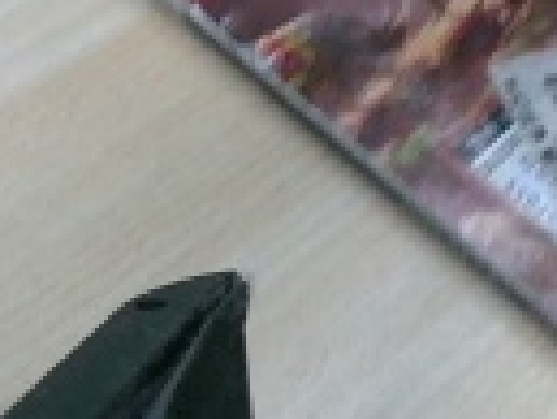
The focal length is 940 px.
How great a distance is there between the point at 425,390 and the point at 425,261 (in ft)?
0.065

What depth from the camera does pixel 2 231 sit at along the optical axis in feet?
0.480

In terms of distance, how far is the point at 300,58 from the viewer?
0.487 feet

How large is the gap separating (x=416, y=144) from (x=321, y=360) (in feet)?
0.112

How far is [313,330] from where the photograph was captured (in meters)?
0.132

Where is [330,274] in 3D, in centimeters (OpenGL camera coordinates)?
(0.8, -0.9, -13.6)

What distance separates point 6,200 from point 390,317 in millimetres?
58

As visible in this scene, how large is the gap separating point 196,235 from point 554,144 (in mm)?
54

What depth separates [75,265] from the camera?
5.58 inches

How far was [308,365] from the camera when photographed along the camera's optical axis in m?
0.129

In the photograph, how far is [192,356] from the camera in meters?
0.084

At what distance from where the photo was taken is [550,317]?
0.400ft

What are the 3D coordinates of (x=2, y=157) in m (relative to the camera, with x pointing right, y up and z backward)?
(-0.039, 0.007, -0.153)

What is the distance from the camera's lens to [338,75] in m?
0.146

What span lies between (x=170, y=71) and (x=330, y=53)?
27 mm

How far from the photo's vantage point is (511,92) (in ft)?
0.460

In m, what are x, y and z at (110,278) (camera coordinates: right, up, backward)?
(-0.022, -0.010, -0.140)

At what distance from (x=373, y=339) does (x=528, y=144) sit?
1.44 inches
